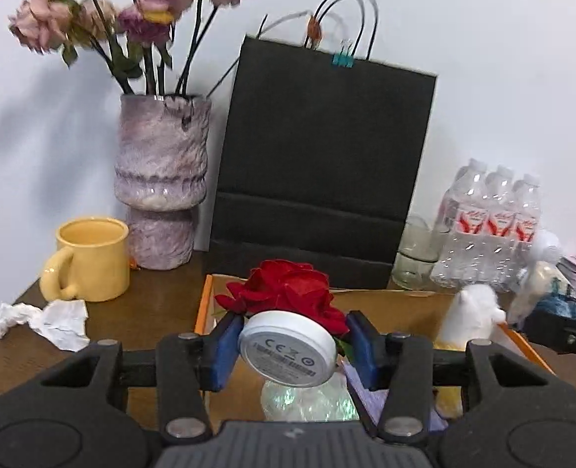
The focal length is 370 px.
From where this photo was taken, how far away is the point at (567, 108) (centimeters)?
Roughly 54.6 centimeters.
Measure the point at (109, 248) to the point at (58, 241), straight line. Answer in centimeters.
Roughly 6.7 centimeters.
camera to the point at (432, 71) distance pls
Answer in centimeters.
Roughly 53.0 centimeters.
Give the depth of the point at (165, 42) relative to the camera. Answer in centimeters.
Roughly 35.6 centimeters.
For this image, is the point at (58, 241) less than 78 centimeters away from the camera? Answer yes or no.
Yes.
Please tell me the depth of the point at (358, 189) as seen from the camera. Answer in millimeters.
Roughly 478 millimeters.
